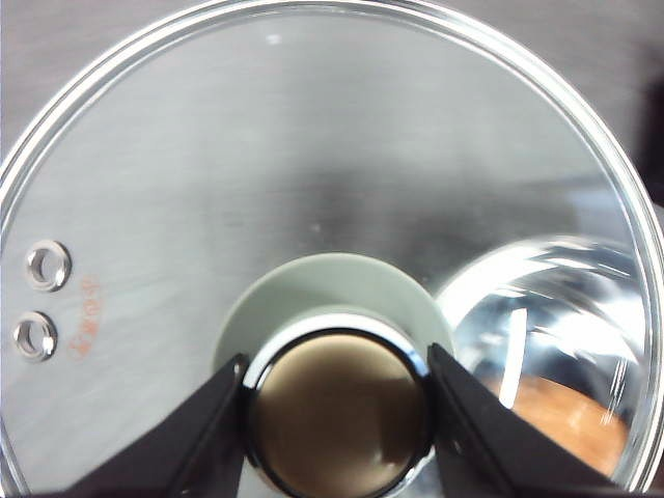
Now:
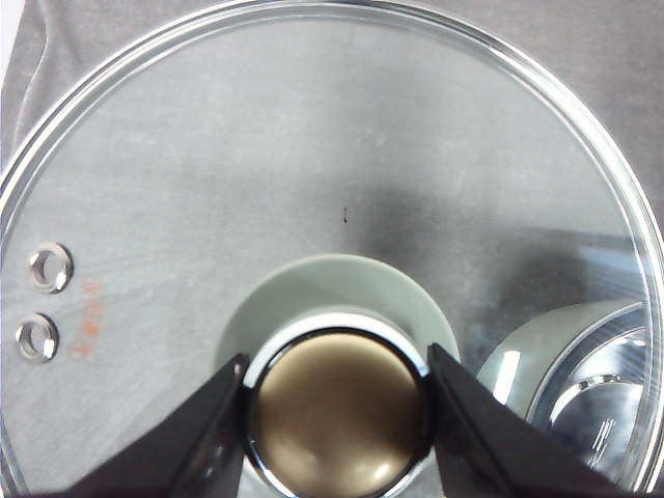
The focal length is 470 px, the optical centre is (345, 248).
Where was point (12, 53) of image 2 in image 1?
out of view
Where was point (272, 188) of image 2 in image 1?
[157, 204]
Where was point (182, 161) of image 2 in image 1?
[60, 193]
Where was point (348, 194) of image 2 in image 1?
[235, 197]
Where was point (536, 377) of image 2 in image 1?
hidden
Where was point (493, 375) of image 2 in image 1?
hidden
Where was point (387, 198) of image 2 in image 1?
[275, 195]
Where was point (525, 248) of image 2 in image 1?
[417, 220]
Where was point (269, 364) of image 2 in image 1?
moved
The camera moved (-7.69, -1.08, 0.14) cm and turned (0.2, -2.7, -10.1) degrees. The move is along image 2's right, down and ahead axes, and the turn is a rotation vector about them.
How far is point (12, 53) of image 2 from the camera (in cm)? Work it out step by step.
Match in image 1: out of view, so can't triangulate
Estimated depth ~ 49.1 cm
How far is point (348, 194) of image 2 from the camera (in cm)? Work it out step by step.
Match in image 1: (235, 197)
Lens distortion: small
Corrected for the turn = (235, 197) rotated by (-0.2, 2.7, 10.1) degrees = (268, 183)
Disparity in x = 268 - 348 = -80 px
Pixels from centre = 268 - 345 = -77 px
Depth = (focal length * move right - pixels from centre * move ahead) / disparity = (470 * (-7.69) - (-77) * 0.14) / (-80) = (-3614.3 - (-10.78)) / (-80) = -3603.52 / (-80) = 45.0 cm
